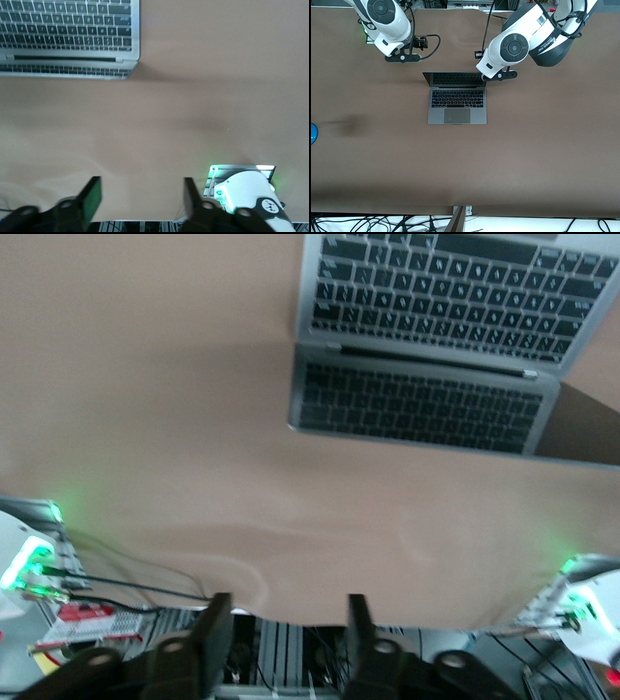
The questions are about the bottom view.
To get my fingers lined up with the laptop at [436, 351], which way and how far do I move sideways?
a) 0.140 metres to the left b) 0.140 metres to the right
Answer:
b)
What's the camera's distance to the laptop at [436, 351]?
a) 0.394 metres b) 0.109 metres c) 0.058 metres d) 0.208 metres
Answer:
a)
